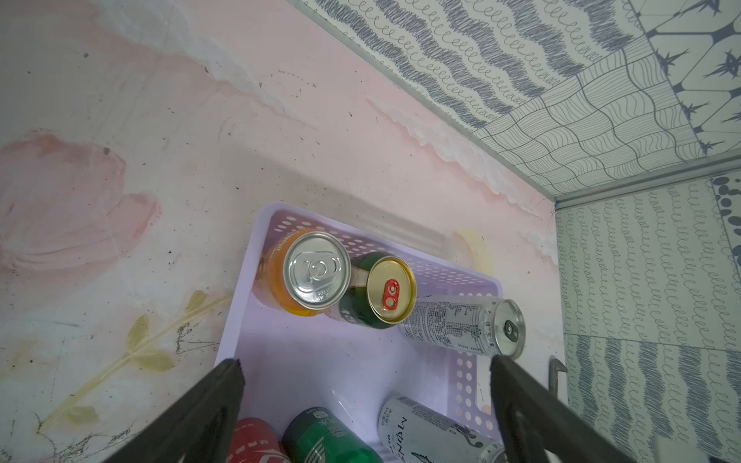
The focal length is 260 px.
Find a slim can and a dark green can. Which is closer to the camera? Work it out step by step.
Slim can: pixel (474, 323), depth ≈ 26.1 cm
Dark green can: pixel (376, 303), depth ≈ 22.1 cm
Comparison: 22.1 < 26.1
Closer to the camera: dark green can
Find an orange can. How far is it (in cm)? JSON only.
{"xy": [302, 280], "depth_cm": 18.9}
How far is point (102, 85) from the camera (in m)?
0.24
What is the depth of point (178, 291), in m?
0.24
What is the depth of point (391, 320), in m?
0.23
